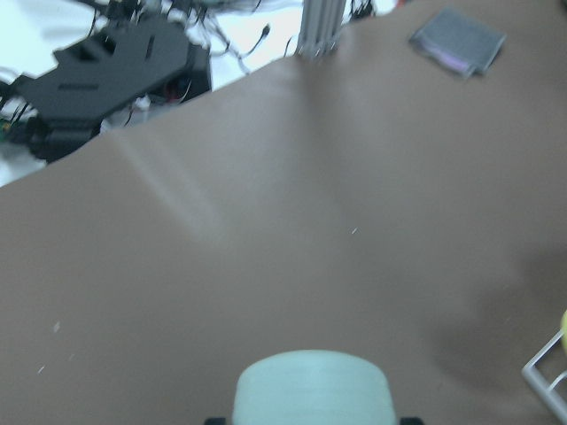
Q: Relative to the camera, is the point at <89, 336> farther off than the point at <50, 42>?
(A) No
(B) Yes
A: (A) No
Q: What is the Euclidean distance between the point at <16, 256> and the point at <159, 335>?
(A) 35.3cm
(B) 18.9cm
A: (B) 18.9cm
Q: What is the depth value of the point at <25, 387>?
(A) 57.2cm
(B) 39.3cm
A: (B) 39.3cm
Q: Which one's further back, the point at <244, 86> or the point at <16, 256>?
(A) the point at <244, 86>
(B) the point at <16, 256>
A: (A) the point at <244, 86>
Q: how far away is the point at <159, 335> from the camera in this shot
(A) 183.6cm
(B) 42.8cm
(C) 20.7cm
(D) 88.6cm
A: (B) 42.8cm
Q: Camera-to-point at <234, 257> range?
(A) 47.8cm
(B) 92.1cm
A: (A) 47.8cm
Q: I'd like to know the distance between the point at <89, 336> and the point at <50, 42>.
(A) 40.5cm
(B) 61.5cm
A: (B) 61.5cm
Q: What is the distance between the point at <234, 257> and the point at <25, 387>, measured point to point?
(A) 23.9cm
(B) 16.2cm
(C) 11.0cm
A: (A) 23.9cm
